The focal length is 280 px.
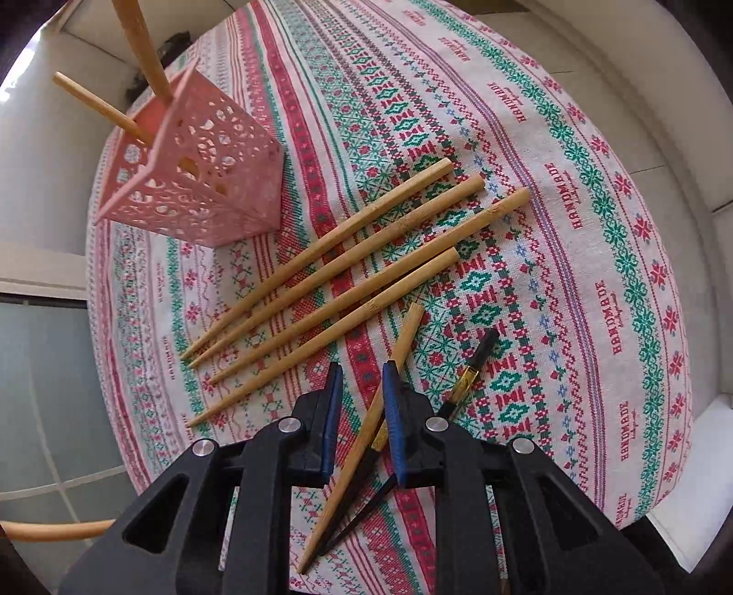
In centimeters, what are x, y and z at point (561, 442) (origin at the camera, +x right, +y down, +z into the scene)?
(11.0, 7.7, 11.2)

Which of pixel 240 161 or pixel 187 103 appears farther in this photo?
pixel 240 161

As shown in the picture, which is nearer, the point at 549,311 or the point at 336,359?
the point at 549,311

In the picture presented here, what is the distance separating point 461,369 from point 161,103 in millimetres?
223

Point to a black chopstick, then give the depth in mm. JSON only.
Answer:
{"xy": [467, 371], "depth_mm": 130}

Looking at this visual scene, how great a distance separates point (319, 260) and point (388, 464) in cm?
12.6

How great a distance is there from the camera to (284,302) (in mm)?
165

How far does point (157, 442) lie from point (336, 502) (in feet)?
0.695

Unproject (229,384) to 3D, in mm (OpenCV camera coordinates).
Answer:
(-95, 58, 181)

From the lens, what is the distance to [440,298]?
141 mm

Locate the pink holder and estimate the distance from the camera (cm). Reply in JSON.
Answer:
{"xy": [197, 183], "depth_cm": 10.4}

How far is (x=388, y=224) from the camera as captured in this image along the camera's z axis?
0.153 meters

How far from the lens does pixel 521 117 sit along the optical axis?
12.5cm

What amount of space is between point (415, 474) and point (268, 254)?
15.6 cm

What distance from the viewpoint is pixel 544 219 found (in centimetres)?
12.4

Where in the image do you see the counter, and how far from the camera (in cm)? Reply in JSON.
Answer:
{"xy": [573, 192], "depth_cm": 11.6}

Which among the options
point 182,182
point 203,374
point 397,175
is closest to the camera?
point 182,182

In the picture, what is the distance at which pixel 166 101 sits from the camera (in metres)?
0.078

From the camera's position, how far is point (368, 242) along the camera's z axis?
0.150m

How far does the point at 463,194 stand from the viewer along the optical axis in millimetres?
136
